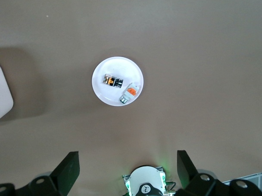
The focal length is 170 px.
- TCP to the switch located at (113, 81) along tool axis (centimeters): 43
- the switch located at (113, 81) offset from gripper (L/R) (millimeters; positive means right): -73
